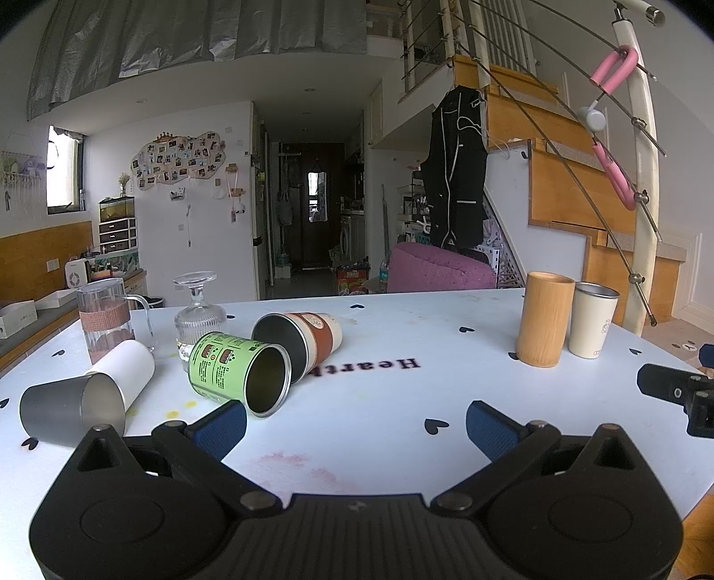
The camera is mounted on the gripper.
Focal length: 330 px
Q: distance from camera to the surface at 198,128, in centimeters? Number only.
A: 216.5
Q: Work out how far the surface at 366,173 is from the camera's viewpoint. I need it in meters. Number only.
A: 2.632
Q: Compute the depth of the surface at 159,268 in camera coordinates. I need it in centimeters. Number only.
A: 250.4
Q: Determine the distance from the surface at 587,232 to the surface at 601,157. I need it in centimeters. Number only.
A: 17.3
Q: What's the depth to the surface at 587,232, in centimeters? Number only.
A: 57.8
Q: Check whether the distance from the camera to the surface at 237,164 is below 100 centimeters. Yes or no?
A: No
